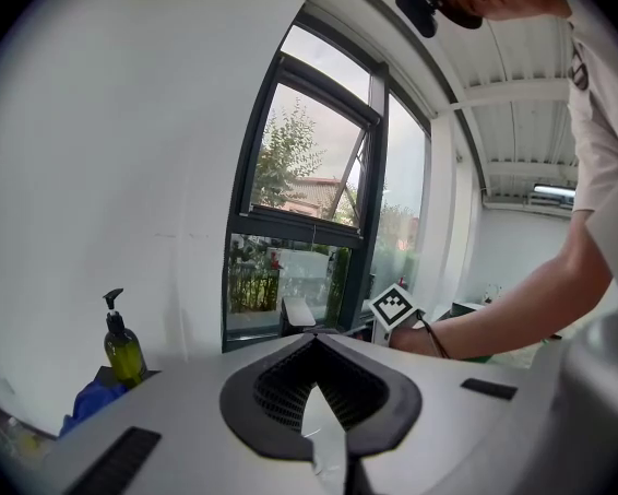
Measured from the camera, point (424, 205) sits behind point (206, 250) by 125.5 cm.
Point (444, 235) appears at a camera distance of 119.9 cm.
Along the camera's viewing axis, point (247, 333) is 80.7 cm out.
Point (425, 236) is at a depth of 134.0 cm.
